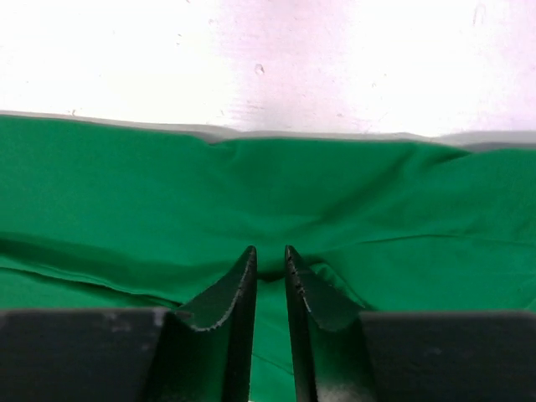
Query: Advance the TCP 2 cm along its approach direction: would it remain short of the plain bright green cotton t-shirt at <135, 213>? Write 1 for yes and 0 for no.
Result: 1
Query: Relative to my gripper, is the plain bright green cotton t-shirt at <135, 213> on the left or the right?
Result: Left.
